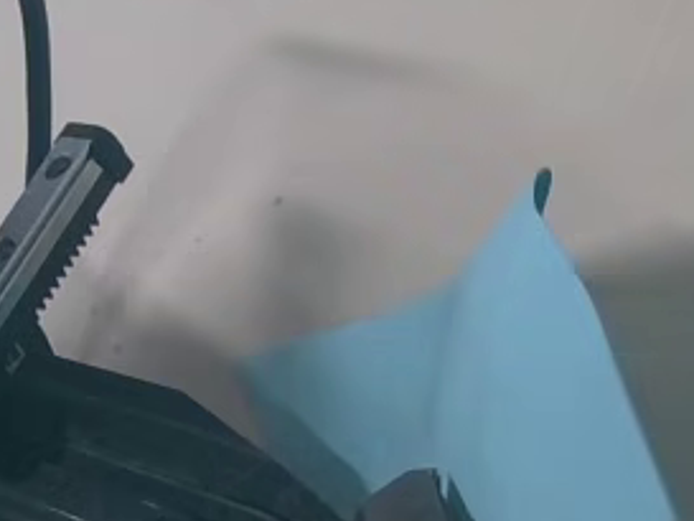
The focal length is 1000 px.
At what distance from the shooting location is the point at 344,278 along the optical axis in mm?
180

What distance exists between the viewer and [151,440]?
14.9 cm

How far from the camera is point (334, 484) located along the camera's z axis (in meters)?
0.146

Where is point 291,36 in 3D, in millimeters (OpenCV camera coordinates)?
(-13, -51, 237)

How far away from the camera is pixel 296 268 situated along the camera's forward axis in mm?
194

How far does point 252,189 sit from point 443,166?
5.9 centimetres

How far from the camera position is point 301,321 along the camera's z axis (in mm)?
186

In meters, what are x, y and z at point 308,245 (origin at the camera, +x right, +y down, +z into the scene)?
(-0.007, -0.003, 0.194)

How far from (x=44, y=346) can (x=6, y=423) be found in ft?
0.059

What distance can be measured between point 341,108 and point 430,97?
0.088 ft

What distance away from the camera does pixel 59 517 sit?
14.5 cm

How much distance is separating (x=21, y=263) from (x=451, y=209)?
0.071 m

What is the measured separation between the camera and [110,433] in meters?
0.153

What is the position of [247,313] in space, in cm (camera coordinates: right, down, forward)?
(-2.0, 1.1, 20.0)

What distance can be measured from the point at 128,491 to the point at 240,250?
7.8 cm

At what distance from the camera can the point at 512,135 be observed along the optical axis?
0.163m

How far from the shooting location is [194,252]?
227mm
